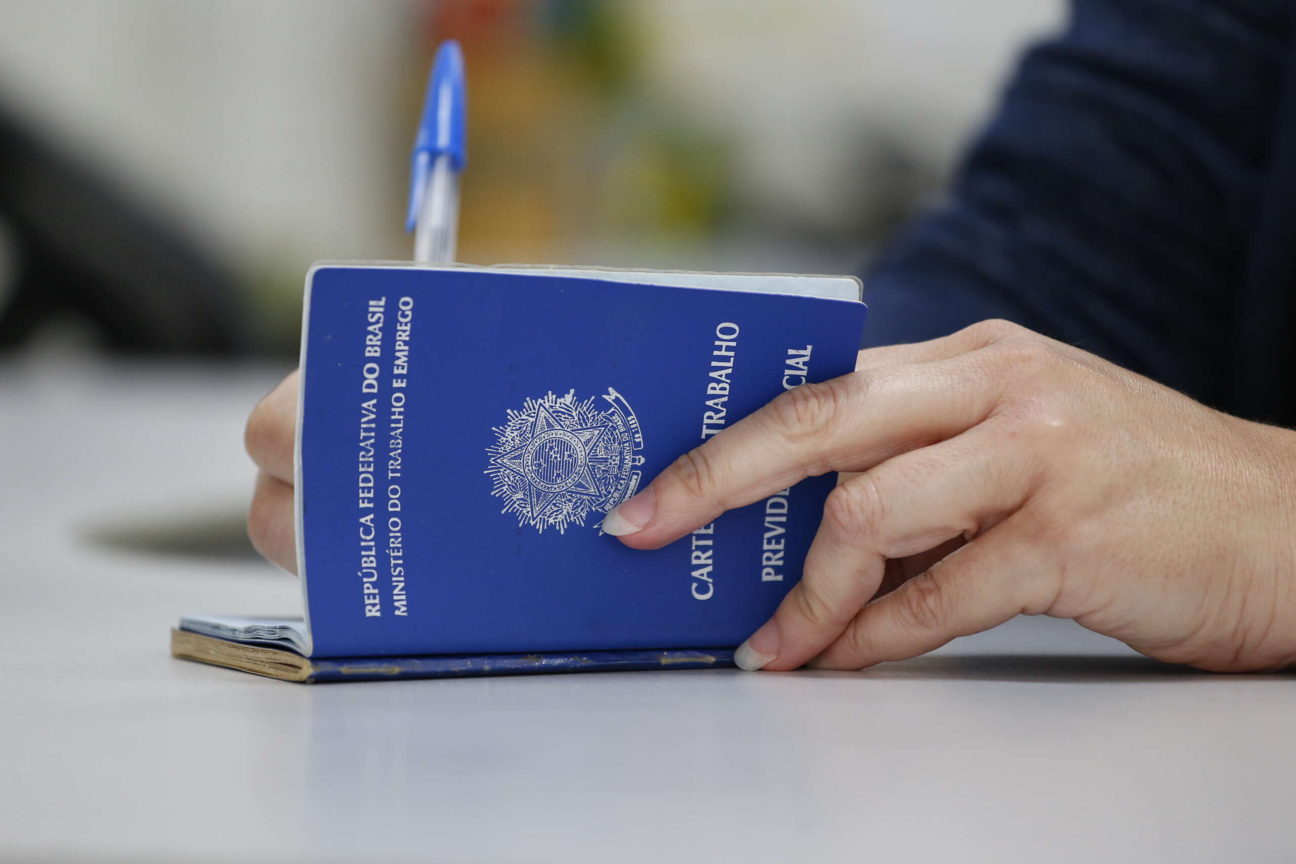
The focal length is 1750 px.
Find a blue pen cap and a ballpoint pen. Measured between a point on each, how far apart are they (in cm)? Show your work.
Blue pen cap: at (440, 123), depth ~ 46.6 cm
Ballpoint pen: at (440, 160), depth ~ 46.8 cm
Offset in the image plane ~ 0.9 cm
Depth offset = 46.8 - 46.6 = 0.2 cm
Total distance = sqrt(offset in the image plane**2 + depth offset**2) = sqrt(0.9**2 + 0.2**2) = 0.9 cm
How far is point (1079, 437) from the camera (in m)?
0.38
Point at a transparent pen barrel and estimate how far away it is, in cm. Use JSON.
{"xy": [438, 216], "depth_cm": 45.9}
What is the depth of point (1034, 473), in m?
0.38
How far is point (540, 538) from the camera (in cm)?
37.5
